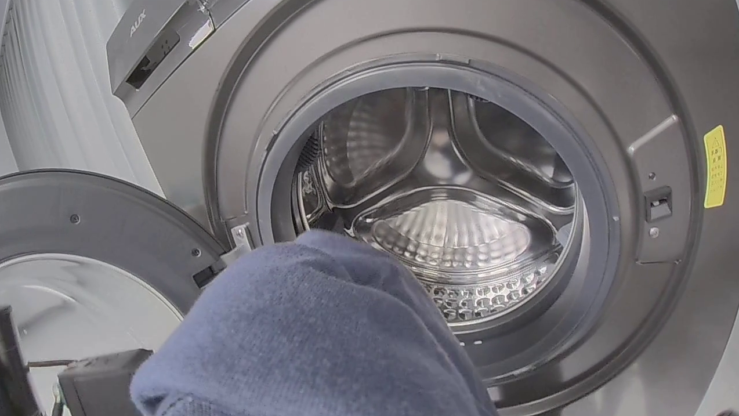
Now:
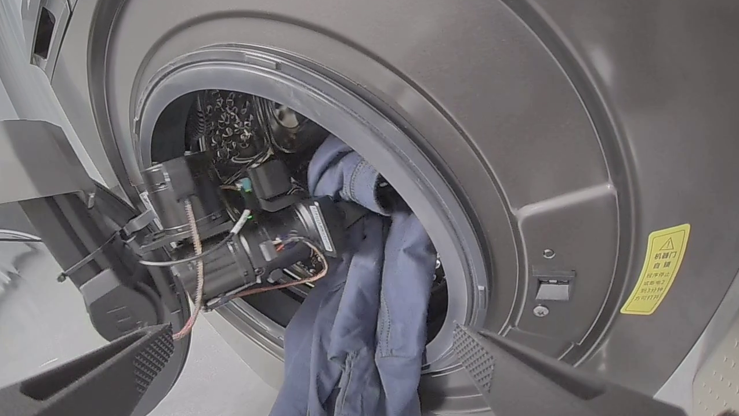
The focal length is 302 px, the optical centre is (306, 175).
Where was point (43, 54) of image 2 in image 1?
[138, 83]
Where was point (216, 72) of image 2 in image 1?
[405, 72]
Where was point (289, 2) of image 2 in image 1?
[476, 21]
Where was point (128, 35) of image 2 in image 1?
[286, 52]
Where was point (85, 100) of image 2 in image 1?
[192, 126]
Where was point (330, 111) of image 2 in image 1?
[510, 93]
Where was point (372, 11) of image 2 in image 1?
[536, 26]
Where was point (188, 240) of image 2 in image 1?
moved
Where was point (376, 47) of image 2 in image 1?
[537, 49]
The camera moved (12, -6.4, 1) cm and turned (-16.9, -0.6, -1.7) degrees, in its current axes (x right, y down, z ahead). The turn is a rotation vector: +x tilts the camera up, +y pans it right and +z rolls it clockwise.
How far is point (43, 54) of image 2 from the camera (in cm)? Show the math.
In image 1: (138, 83)
Lens distortion: too large to triangulate
Depth by eye: about 28.6 cm
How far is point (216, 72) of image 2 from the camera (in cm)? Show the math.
In image 1: (405, 72)
Lens distortion: small
With the camera's turn undone = (405, 72) rotated by (16.9, 0.6, 1.7) degrees = (430, -39)
Shift in x = 430 - 216 = 214 px
Pixels from centre = 430 - 306 = 124 px
Depth = (focal length * move right - pixels from centre * move ahead) / shift = (302 * 12 - 124 * 1) / 214 = (3624 - 124) / 214 = 3500 / 214 = 16.4 cm
